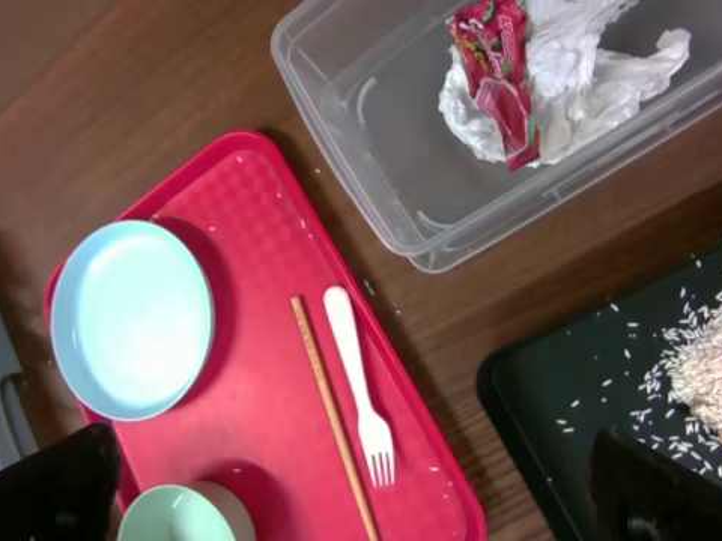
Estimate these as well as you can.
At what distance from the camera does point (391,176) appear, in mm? 404 mm
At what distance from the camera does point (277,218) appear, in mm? 431 mm
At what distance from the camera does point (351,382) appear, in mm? 392 mm
